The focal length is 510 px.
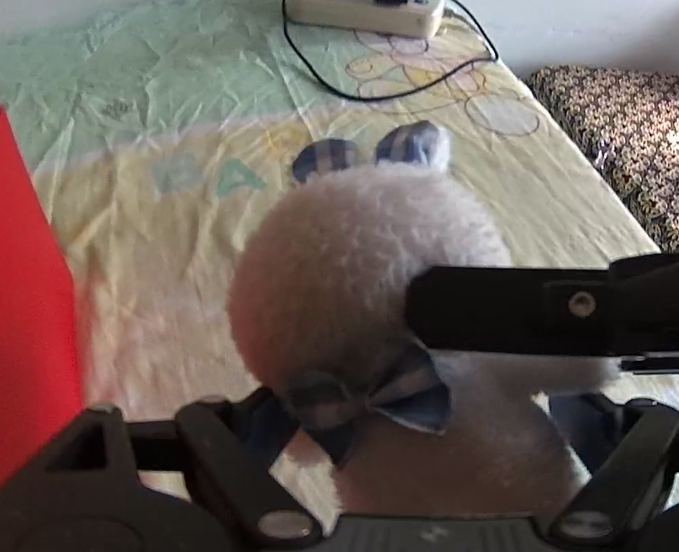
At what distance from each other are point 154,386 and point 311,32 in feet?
1.302

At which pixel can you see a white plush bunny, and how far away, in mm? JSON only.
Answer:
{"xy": [347, 276], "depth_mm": 112}

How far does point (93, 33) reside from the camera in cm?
49.8

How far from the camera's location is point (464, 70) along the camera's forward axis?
46.3cm

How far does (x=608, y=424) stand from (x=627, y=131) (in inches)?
27.70

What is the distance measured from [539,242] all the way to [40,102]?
463 millimetres

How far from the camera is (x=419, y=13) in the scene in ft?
1.560

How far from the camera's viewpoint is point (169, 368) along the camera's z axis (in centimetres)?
26.3

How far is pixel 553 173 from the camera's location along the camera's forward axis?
0.374m

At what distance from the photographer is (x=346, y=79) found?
44.0 cm

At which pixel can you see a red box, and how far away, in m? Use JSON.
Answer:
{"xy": [11, 276], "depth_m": 0.187}

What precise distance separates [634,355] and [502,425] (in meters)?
0.033

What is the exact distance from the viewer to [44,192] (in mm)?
341

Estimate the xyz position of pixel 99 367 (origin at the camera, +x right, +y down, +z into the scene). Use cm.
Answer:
(-13.6, 5.1, 26.0)

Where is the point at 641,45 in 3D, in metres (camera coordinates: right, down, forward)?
(0.574, -0.455, 0.797)

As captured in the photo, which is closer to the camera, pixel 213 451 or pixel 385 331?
pixel 213 451

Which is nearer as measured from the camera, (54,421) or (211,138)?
(54,421)

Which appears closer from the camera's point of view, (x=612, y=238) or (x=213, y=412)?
(x=213, y=412)

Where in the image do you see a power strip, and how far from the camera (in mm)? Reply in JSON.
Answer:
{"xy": [368, 1], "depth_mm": 480}

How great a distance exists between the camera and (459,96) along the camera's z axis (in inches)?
17.08
